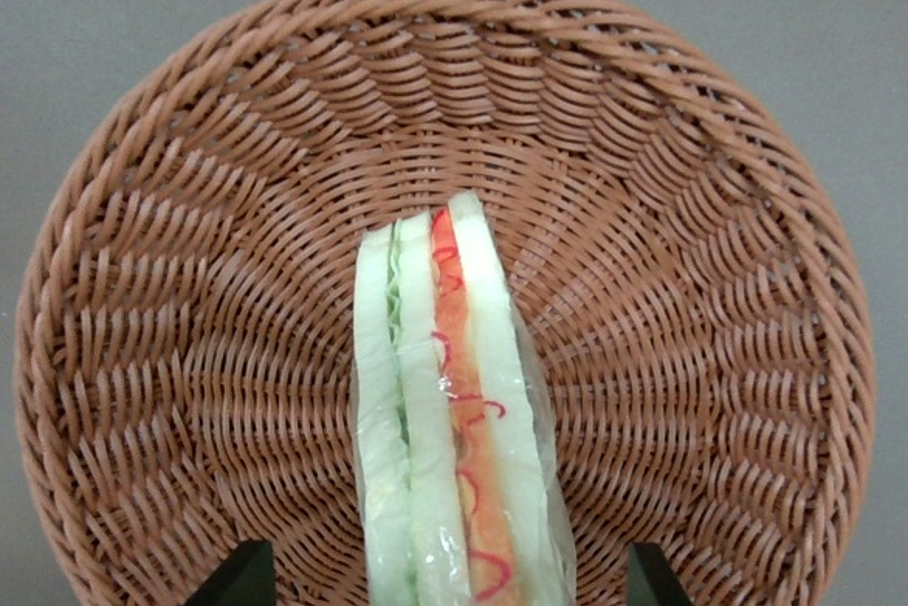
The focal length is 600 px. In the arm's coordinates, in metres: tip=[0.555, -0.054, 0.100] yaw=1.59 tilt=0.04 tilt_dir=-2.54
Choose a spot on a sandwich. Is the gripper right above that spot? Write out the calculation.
Sandwich: at (451, 447)
Going straight down, the gripper lands at: (455, 552)
Gap right in the picture ~ 0.001 m
Gap up in the picture ~ 0.031 m
Picture right, in the arm's axes = (cos(yaw), sin(yaw)) = (cos(1.59), sin(1.59)) = (-0.019, 1.000)
Picture up, in the arm's axes = (-sin(yaw), cos(yaw)) = (-1.000, -0.019)
Move = gap right * picture right + gap up * picture up = 0.001 * (-0.019, 1.000) + 0.031 * (-1.000, -0.019) = (-0.031, 0.000) m
New position = tip + move = (0.555, -0.054) + (-0.031, 0.000) = (0.524, -0.054) m
Length of the move = sqrt((-0.031)**2 + 0.000**2) = 0.031 m
Lined up (within 0.02 m)? 0.031 >= 0.02, so no
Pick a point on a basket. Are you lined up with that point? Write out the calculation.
Basket: at (775, 290)
Going straight down, the gripper lands at: (455, 552)
Gap right in the picture ~ 0.107 m
Gap up in the picture ~ 0.069 m
Picture right, in the arm's axes = (cos(yaw), sin(yaw)) = (cos(1.59), sin(1.59)) = (-0.019, 1.000)
Picture up, in the arm's axes = (-sin(yaw), cos(yaw)) = (-1.000, -0.019)
Move = gap right * picture right + gap up * picture up = 0.107 * (-0.019, 1.000) + 0.069 * (-1.000, -0.019) = (-0.071, 0.106) m
New position = tip + move = (0.555, -0.054) + (-0.071, 0.106) = (0.484, 0.052) m
Length of the move = sqrt((-0.071)**2 + 0.106**2) = 0.128 m
Lined up (within 0.02 m)? 0.128 >= 0.02, so no
